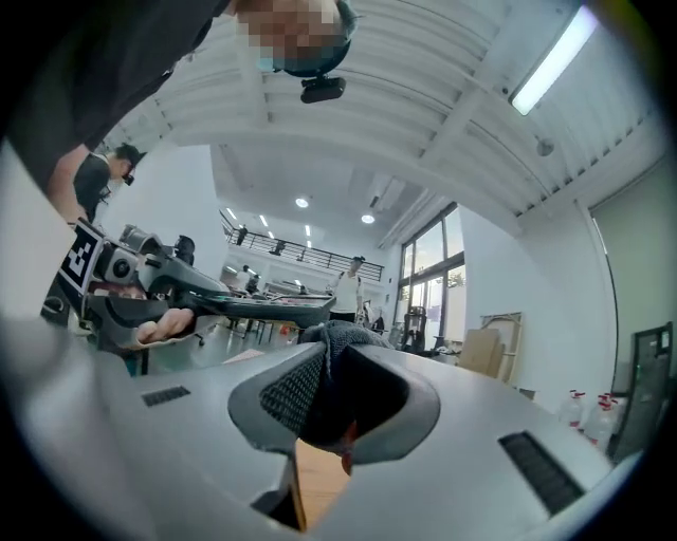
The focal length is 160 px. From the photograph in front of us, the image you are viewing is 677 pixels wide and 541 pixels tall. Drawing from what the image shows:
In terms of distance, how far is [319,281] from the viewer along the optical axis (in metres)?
6.558

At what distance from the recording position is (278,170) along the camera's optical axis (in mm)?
4961

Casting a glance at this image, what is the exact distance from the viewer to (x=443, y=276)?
3.638 metres

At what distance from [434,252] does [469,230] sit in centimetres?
163.5

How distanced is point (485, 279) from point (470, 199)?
4.925 feet

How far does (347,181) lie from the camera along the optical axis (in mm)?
5020

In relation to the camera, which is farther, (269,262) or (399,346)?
(269,262)

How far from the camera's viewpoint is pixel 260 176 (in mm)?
5252

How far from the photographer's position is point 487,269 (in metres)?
2.156

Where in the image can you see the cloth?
[332,370]

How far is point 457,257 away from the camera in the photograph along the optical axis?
10.748 ft

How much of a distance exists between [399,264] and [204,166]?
6.959 metres

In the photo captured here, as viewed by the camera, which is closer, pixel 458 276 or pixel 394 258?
pixel 458 276

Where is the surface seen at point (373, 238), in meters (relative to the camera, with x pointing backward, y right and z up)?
(-7.202, 1.626, 1.330)

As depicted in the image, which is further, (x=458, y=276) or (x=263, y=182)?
(x=263, y=182)

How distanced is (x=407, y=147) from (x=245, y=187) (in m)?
6.660

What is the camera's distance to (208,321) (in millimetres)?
141

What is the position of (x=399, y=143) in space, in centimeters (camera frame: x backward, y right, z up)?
(-142.9, 66.4, 136.0)
